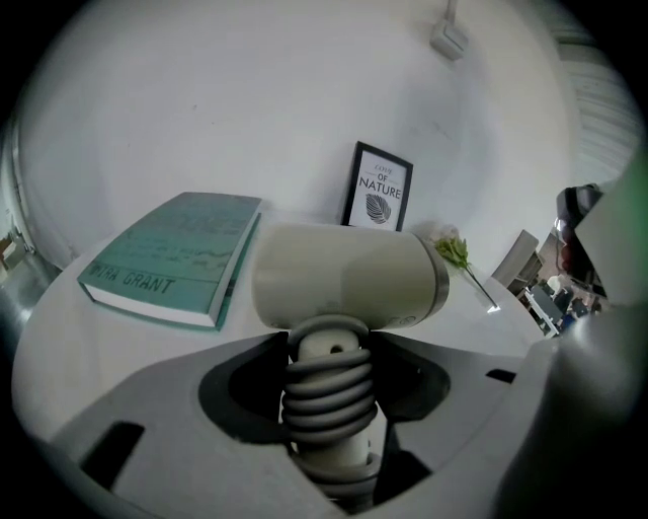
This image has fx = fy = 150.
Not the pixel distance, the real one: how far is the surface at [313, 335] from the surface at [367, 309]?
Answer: 3.5 cm.
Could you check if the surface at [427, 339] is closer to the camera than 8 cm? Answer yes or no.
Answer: No.
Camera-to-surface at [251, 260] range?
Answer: 19.3 cm.
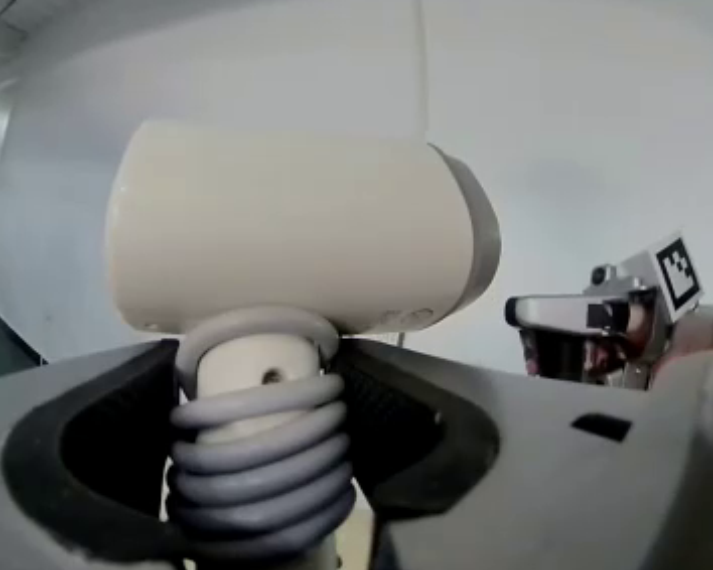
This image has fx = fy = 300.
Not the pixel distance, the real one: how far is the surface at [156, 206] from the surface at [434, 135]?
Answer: 97.2 cm.
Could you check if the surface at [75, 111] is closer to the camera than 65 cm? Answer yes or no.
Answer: No.
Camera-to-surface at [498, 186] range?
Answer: 89.0 cm.
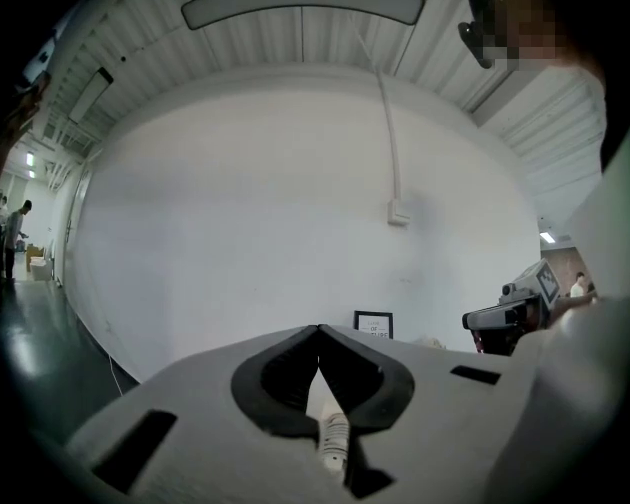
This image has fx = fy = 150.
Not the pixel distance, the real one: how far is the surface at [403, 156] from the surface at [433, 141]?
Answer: 31.5 cm.
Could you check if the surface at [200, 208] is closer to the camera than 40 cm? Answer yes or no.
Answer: No.
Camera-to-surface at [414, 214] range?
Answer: 57.9 cm.
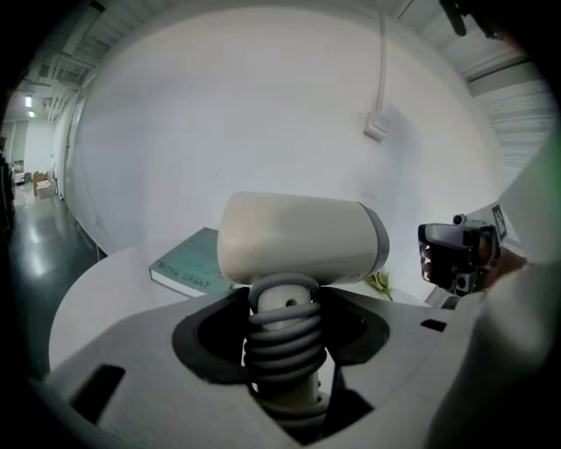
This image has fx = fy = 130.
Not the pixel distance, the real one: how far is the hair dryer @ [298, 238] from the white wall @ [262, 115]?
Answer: 51.7 cm.
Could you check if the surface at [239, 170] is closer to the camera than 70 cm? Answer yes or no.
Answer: Yes.
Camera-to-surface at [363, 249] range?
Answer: 8.5 cm.
